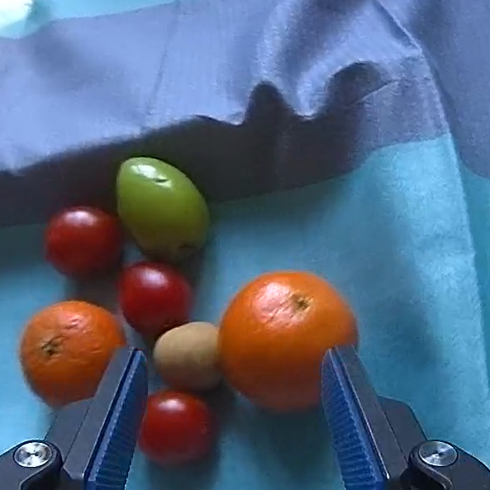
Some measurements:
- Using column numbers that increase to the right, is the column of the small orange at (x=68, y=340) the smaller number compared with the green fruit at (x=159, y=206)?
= yes
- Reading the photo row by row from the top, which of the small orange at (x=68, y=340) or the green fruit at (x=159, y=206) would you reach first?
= the green fruit
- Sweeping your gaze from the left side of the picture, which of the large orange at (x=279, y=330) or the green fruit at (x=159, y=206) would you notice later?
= the large orange
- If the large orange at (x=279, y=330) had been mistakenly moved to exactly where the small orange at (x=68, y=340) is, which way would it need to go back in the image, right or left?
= right
